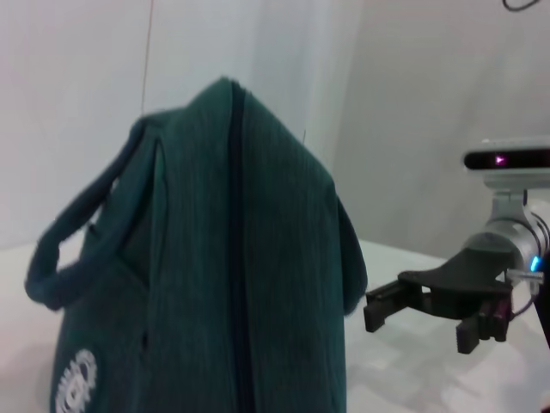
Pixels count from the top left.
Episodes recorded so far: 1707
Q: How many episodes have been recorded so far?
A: 1707 episodes
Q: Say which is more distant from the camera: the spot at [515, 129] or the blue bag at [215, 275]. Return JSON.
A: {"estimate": "spot at [515, 129]"}
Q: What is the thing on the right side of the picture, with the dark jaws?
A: It is a robot arm with a black gripper on its end.
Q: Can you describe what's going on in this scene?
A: A dark teal fabric bag stands on a white surface in front of pale walls, filling much of the left and middle of the view. To its right, a robot arm with a black gripper and a camera-like bar mounted above it reaches into the frame.
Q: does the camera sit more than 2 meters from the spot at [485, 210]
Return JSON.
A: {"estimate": false}
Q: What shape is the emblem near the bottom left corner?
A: Roughly round
